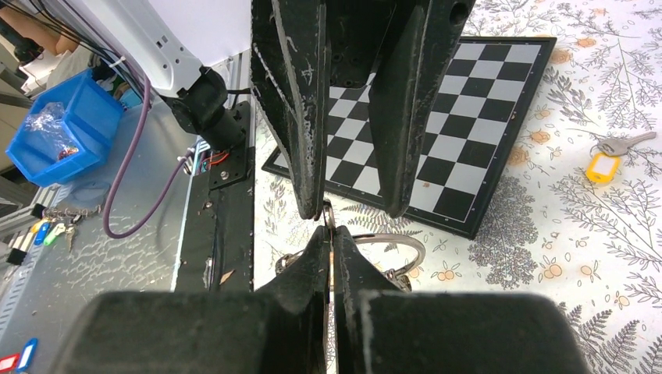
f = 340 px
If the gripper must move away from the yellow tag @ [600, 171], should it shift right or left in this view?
left

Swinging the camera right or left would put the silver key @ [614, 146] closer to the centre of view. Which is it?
right

